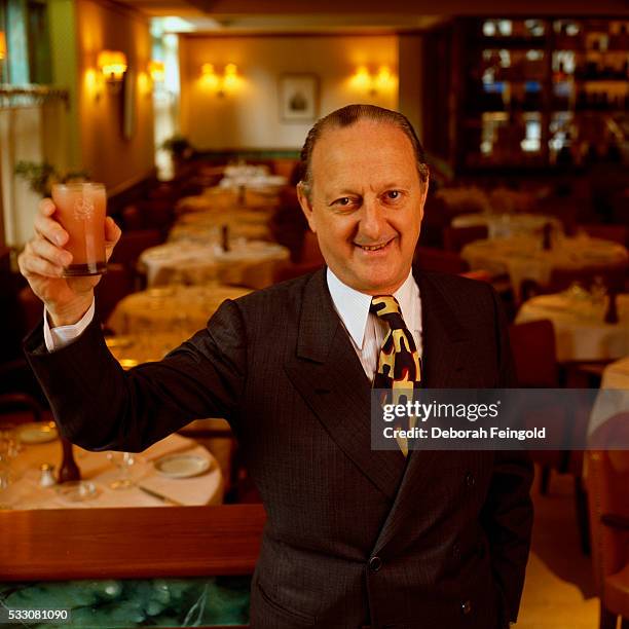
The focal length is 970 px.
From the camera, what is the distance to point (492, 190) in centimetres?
1086

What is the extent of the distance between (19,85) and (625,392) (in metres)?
5.95

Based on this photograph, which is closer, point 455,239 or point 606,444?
point 606,444

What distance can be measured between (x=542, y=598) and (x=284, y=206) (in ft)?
29.7

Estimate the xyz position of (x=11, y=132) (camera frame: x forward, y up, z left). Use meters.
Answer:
(7.42, 1.40, 2.33)

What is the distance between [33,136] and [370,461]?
7.40m

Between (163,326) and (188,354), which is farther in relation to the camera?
(163,326)

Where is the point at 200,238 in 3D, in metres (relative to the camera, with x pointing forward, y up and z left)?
(7.53, 0.59, 0.89)

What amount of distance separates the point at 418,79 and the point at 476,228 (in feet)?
28.3

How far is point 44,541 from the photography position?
1.94m

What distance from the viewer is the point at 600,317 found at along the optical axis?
4789 millimetres

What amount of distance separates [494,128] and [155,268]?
6582mm

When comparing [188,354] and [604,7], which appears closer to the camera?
[188,354]

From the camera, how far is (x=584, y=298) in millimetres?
5023

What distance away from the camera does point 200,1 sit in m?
10.7

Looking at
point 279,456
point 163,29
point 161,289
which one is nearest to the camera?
point 279,456

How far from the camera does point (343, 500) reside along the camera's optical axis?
1.34 m

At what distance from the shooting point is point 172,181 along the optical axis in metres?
13.2

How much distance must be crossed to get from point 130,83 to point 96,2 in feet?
5.93

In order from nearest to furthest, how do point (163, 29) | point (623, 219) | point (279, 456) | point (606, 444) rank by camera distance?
point (279, 456) → point (606, 444) → point (623, 219) → point (163, 29)

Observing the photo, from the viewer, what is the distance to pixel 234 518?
2.06 metres

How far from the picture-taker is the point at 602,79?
11.5 metres

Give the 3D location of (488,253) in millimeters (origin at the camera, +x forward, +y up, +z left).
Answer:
(6871, 435, -1240)
